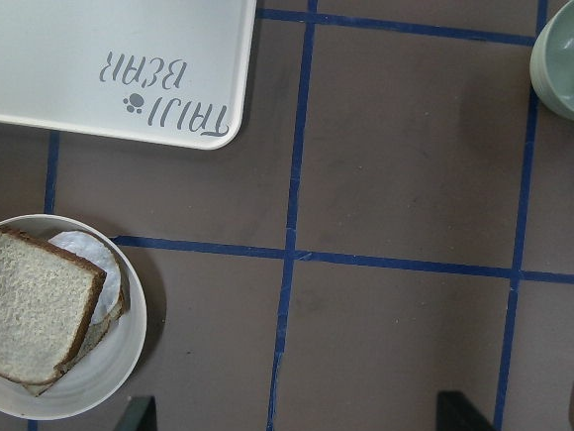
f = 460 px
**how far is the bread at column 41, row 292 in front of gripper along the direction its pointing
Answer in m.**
around 0.261 m

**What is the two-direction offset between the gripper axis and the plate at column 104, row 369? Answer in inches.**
6.6 in left, 4.2 in down

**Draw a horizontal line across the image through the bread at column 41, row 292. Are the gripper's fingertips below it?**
yes

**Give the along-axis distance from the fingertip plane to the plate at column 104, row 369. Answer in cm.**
around 29.1 cm

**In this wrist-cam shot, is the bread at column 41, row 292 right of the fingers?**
no

